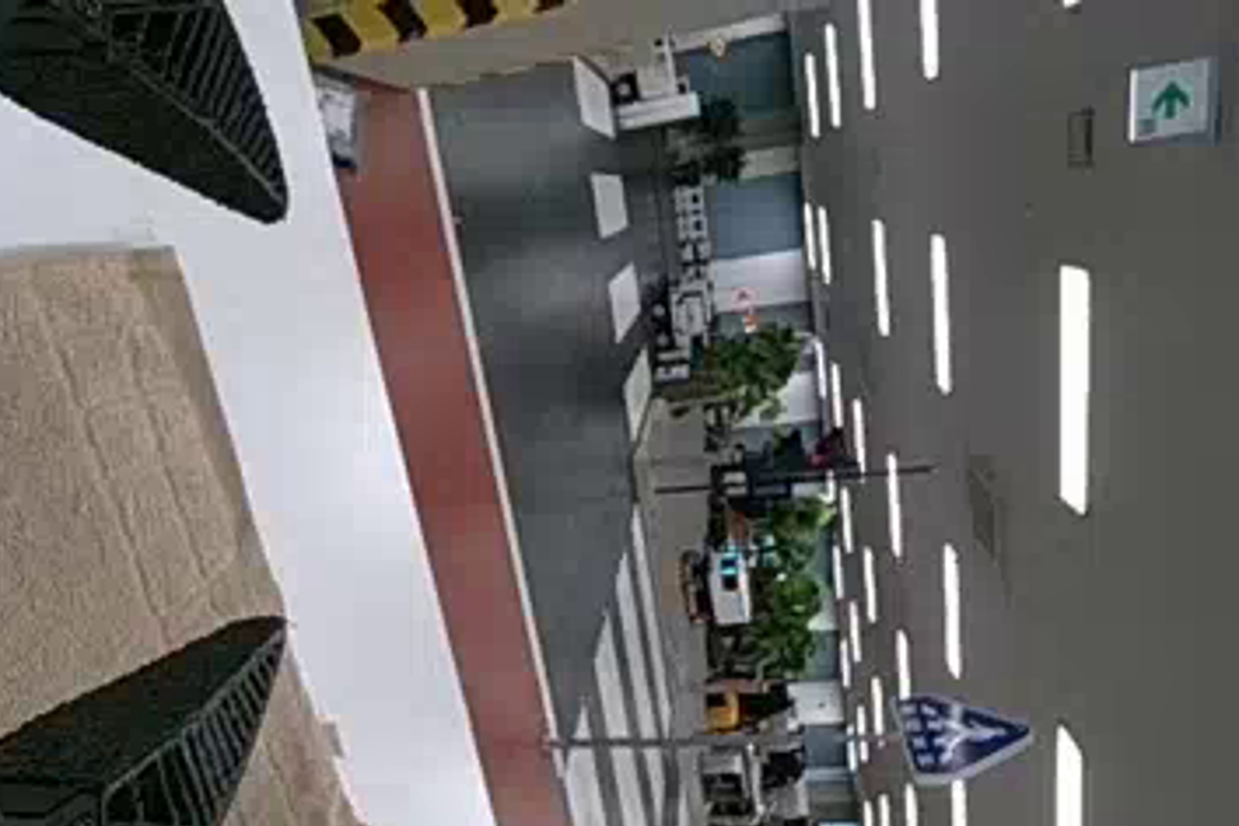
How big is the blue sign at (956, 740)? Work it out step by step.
Actual span ≈ 46.6 cm
Edge pixels: (904, 740), (1030, 740)
Apparent span = 1030 − 904 = 126 px
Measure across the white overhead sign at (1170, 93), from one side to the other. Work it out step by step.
Actual span ≈ 23.5 cm
Edge pixels: (1167, 65), (1175, 138)
Apparent span = √((1175 − 1167)² + (138 − 65)²) = 73 px
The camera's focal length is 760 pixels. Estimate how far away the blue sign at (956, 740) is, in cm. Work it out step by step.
Distance = focal length × actual span ÷ apparent span = 760 × 46.6 ÷ 126 = 281.1 cm
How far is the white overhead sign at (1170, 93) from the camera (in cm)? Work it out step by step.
Distance = focal length × actual span ÷ apparent span = 760 × 23.5 ÷ 73 = 244.7 cm
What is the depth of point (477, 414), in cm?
323.4
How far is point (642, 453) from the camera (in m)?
7.118
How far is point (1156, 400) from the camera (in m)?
3.078
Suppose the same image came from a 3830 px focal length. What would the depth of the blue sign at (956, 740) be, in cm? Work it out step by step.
Distance = focal length × actual span ÷ apparent span = 3830 × 46.6 ÷ 126 = 1416.5 cm
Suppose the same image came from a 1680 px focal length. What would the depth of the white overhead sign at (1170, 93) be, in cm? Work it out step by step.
Distance = focal length × actual span ÷ apparent span = 1680 × 23.5 ÷ 73 = 540.8 cm
